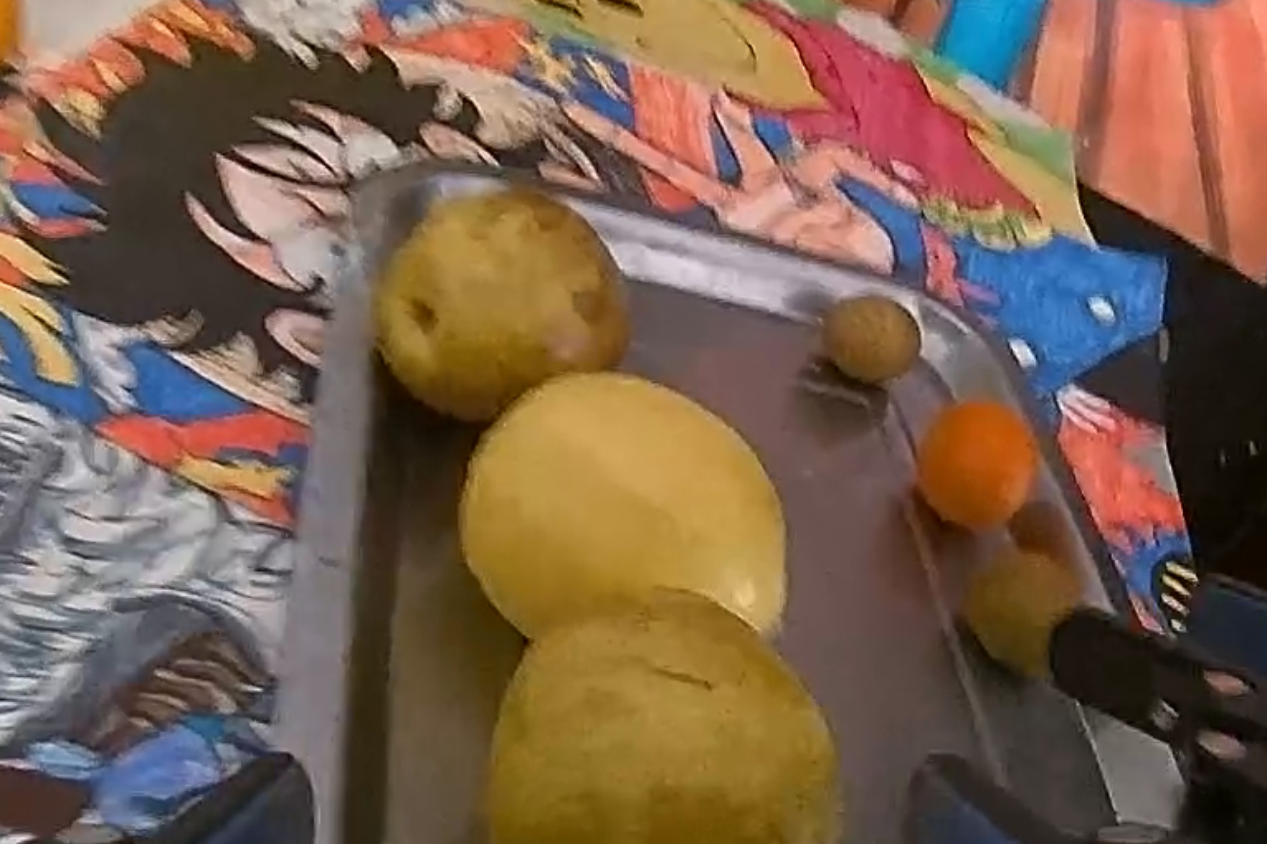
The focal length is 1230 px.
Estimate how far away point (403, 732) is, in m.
0.21
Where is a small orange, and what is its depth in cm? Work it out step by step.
Position in the image: (978, 453)
Endpoints: (929, 431), (1028, 497)
Apparent size = sqrt((1028 - 929)**2 + (497 - 431)**2) = 119 px
Physical size ~ 3.1 cm
Depth = focal length * physical size / apparent size = 1230 * 3.1 / 119 = 32.0 cm
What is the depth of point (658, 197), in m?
0.39
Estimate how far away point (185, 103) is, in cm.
33.0
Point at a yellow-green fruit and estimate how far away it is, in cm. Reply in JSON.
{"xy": [658, 765], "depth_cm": 16.3}
